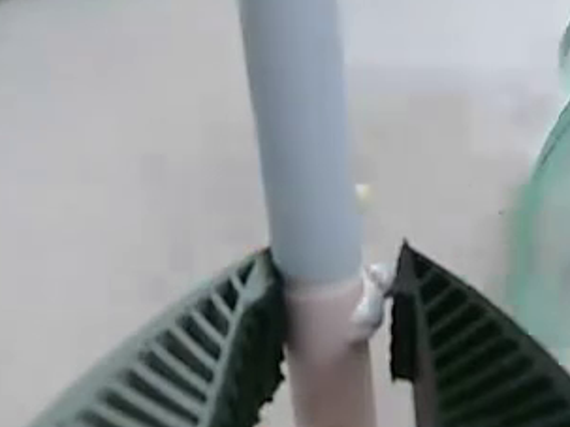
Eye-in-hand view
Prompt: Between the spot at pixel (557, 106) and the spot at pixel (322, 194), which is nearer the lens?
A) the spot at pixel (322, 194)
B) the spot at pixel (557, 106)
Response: A) the spot at pixel (322, 194)

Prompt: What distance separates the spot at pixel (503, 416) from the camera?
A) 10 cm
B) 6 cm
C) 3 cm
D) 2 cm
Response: A) 10 cm

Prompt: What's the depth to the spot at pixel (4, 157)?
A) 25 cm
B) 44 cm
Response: B) 44 cm

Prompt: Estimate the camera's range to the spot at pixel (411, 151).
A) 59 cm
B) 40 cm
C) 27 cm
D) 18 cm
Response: B) 40 cm

